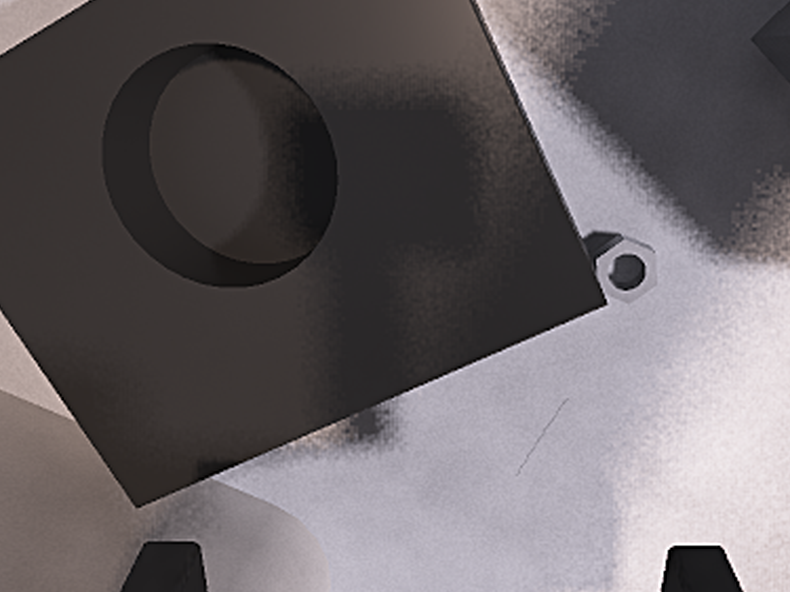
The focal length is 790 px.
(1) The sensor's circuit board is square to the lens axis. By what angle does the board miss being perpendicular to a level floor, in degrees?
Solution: 72 deg
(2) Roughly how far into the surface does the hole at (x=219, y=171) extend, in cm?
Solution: 2.0 cm
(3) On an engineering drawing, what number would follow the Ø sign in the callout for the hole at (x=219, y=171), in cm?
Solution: 4.4 cm
